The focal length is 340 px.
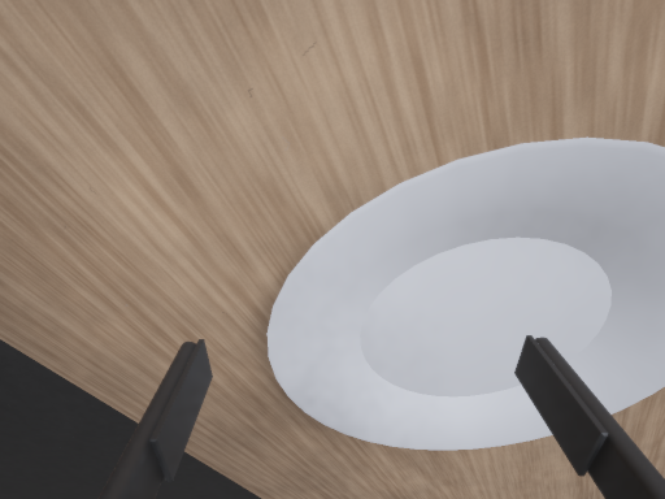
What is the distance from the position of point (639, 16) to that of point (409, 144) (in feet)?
0.261

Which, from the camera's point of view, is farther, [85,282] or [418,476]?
[418,476]

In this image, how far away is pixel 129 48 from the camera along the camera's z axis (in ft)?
0.371

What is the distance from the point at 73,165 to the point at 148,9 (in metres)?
0.071

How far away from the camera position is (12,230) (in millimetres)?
158

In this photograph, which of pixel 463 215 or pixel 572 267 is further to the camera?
pixel 572 267

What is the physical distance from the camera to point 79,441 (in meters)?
1.975

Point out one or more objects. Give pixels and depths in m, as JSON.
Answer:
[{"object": "plate", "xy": [470, 290], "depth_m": 0.177}]

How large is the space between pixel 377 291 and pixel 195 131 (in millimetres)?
111

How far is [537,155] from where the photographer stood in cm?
11.7

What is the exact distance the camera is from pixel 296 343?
0.185 metres

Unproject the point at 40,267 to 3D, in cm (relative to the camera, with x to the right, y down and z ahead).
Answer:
(-14.7, 0.9, 17.1)

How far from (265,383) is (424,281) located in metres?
0.138

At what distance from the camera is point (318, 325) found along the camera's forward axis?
0.181 metres

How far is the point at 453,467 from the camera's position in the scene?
328 millimetres

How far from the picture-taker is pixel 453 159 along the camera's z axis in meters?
0.137

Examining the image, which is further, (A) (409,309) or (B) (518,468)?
(B) (518,468)

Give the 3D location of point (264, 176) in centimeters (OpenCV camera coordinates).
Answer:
(-2.8, -3.1, 14.1)
